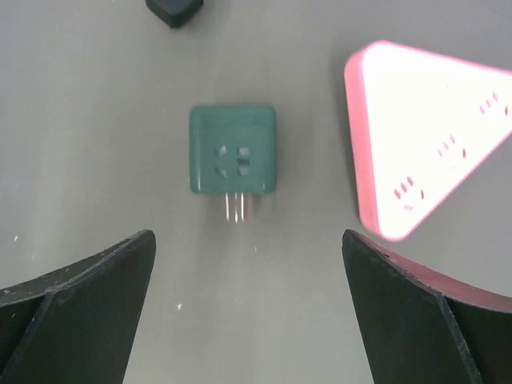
### In standard image pixel coordinates, would the check x(the plug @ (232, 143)) > x(the pink power strip) pass?
no

### Suppose the image is cut down the middle and the two halves trade places. Would the pink power strip then sit in the left-hand half?
yes

